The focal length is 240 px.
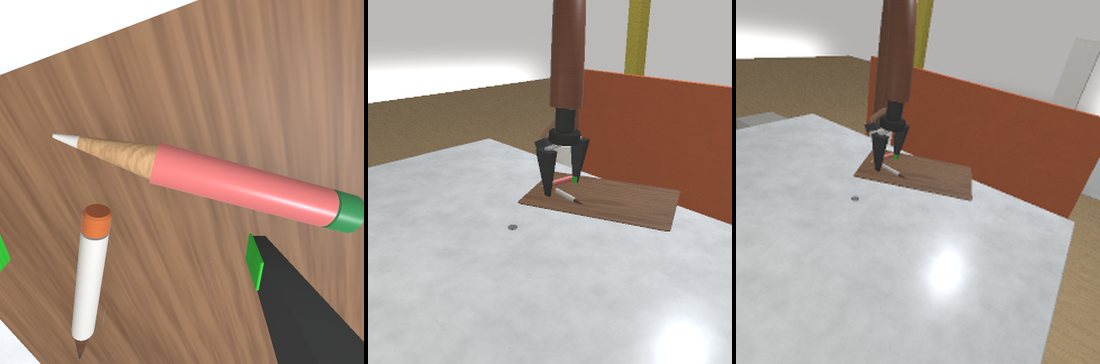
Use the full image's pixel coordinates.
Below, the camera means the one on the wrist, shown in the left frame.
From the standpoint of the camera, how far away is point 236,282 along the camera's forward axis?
119 millimetres

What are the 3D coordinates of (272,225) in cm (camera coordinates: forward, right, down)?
(10.5, 3.9, 1.8)

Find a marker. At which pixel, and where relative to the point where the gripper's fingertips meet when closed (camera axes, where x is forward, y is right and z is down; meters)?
(89, 272), offset (0.001, -0.015, 0.011)

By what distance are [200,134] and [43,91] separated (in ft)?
0.185

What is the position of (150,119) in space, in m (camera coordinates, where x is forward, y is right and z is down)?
(0.086, -0.011, -0.022)

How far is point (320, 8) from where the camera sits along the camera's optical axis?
0.072 meters

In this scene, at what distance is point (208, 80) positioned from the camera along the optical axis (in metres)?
0.080

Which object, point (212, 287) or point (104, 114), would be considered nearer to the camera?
point (104, 114)

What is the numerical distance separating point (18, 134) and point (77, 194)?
0.031 meters

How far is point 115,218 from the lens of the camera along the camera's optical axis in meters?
0.104

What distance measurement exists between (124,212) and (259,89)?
0.229ft

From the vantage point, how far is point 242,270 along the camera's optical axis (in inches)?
4.57

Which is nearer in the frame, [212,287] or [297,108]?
[297,108]

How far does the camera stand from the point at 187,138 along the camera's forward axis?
89 mm

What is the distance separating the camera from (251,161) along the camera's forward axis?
3.63 inches

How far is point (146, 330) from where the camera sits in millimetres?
137

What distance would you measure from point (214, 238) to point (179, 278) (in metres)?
0.029
